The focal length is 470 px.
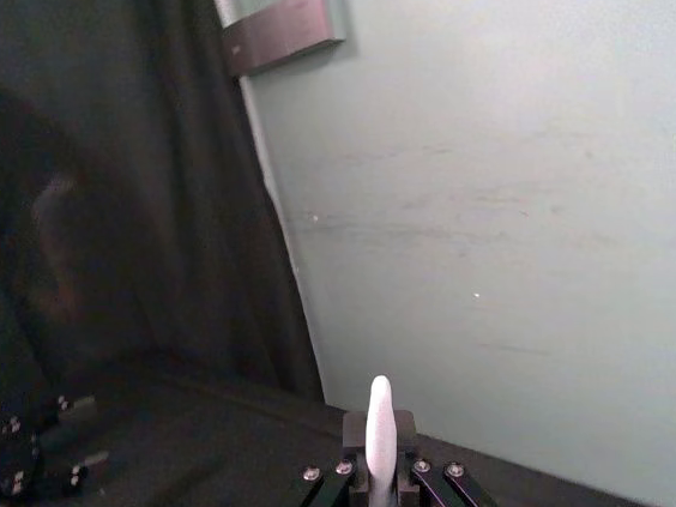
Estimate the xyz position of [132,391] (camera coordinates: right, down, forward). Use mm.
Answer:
(-314, 211, 726)

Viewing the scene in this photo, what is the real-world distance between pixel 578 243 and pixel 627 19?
0.899ft

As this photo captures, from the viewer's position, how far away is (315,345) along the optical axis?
3.512ft

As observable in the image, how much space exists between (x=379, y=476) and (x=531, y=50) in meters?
0.594

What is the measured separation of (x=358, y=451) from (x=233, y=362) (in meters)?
0.925

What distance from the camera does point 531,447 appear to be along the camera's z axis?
0.803 m

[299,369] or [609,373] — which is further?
[299,369]

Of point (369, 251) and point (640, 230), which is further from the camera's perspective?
point (369, 251)

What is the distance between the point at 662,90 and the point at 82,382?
91.8 cm

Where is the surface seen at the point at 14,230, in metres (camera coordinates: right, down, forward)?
(-0.511, -0.036, 0.749)

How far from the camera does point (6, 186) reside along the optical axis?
0.735 metres

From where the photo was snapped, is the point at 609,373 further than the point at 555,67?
Yes

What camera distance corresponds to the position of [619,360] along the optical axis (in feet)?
2.143

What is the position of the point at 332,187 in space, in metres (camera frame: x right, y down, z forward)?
(-0.009, -0.121, 0.868)

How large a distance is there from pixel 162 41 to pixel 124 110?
140 mm

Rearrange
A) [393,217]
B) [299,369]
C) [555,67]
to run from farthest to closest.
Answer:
[299,369], [393,217], [555,67]

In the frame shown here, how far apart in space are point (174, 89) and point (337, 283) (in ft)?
1.555

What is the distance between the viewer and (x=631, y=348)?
638 millimetres

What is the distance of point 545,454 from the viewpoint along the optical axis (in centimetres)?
78.8

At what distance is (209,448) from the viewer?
57.2 centimetres

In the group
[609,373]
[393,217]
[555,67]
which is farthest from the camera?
[393,217]

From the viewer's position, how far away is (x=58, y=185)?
0.777 m

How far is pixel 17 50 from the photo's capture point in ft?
2.356
